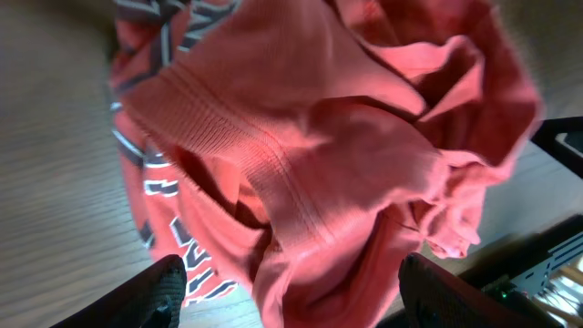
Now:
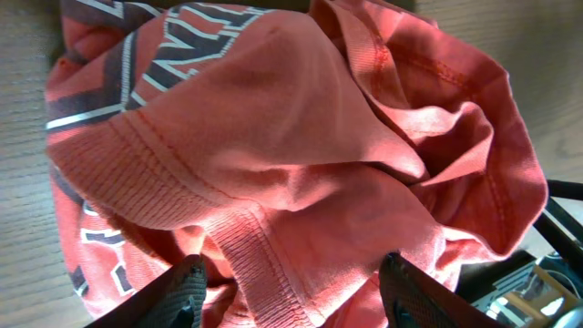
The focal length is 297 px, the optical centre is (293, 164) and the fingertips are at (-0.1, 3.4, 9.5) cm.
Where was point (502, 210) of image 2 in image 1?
[500, 132]
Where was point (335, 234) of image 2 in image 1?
[343, 166]
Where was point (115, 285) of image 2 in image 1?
[174, 237]
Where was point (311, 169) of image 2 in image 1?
[317, 109]
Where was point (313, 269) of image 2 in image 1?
[326, 198]
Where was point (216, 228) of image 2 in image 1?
[245, 164]
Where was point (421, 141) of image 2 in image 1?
[418, 79]
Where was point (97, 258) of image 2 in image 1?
[158, 210]
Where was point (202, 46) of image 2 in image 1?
[218, 16]
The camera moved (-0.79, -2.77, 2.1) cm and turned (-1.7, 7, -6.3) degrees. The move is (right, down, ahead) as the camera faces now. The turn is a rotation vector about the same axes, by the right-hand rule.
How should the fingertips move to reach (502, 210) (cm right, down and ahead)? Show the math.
Match in image 1: (500, 132)
Lens distortion: small
Corrected for the turn = (500, 132) rotated by (1.7, -7, 6.3) degrees = (453, 145)
Parallax in y = 145 − 210 = -65 px
Pixels from centre = 145 − 164 = -19 px
Depth = (focal length × move down − pixels from centre × move ahead) ÷ parallax = (297 × (-2.77) − (-19) × 2.1) ÷ (-65) = (-822.69 − (-39.9)) ÷ (-65) = -782.79 ÷ (-65) = 12.0 cm
Right of the camera ≈ 8.6 cm
Down from the camera ≈ 1.9 cm
Offset = (right, down, depth) − fingertips = (8.6, 1.9, 12.0) − (-0.1, 3.4, 9.5) = (8.7, -1.5, 2.5) cm
Between the fingers? no
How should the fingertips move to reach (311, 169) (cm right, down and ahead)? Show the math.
Match in image 1: (317, 109)
Lens distortion: small
Corrected for the turn = (317, 109) rotated by (1.7, -7, 6.3) degrees = (287, 101)
Parallax in y = 101 − 169 = -68 px
Pixels from centre = 101 − 164 = -63 px
Depth = (focal length × move down − pixels from centre × move ahead) ÷ parallax = (297 × (-2.77) − (-63) × 2.1) ÷ (-68) = (-822.69 − (-132.3)) ÷ (-68) = -690.39 ÷ (-68) = 10.2 cm
Right of the camera = (x − centre x) × depth ÷ focal length = (311 − 293) × 10.2 ÷ 297 = 0.6 cm
Down from the camera = (y − centre y) × depth ÷ focal length = (169 − 164) × 10.2 ÷ 297 = 0.2 cm
Offset = (right, down, depth) − fingertips = (0.6, 0.2, 10.2) − (-0.1, 3.4, 9.5) = (0.7, -3.2, 0.7) cm
Between the fingers? no
